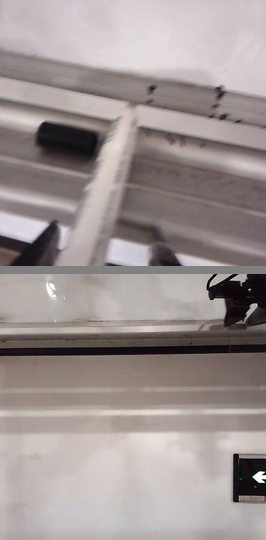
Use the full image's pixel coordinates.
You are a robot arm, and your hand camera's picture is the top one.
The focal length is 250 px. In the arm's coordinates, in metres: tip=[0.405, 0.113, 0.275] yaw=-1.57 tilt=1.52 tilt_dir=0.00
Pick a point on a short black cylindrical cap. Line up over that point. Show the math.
Short black cylindrical cap: pixel (67, 138)
Where the gripper would land: (103, 230)
Error right in the image ≈ -0.025 m
Error up in the image ≈ 0.055 m
Image right, in the arm's axes = (cos(yaw), sin(yaw)) = (cos(-1.57), sin(-1.57)) = (0.001, -1.000)
Image up, in the arm's axes = (-sin(yaw), cos(yaw)) = (1.000, 0.001)
Move = error right × image right + error up × image up = -0.025 × (0.001, -1.000) + 0.055 × (1.000, 0.001) = (0.055, 0.025) m
New position = tip + move = (0.405, 0.113) + (0.055, 0.025) = (0.460, 0.138) m
Length of the move = √(0.055² + 0.025²) = 0.060 m
Lined up before the move (within 0.02 m)? 0.060 ≥ 0.02, so no
